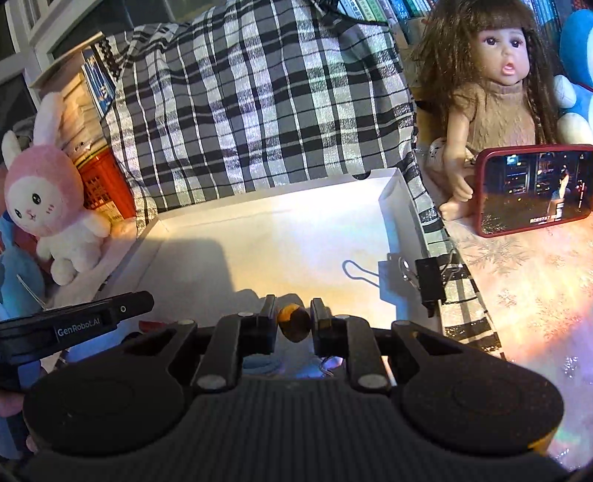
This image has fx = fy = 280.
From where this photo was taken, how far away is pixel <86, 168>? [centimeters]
35.8 cm
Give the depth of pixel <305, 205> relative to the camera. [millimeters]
288 mm
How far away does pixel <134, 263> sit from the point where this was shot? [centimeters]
28.9 cm
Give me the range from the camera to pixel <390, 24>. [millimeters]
277 mm
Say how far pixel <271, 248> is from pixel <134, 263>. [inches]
6.7 in
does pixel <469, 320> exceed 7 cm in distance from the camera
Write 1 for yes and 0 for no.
1
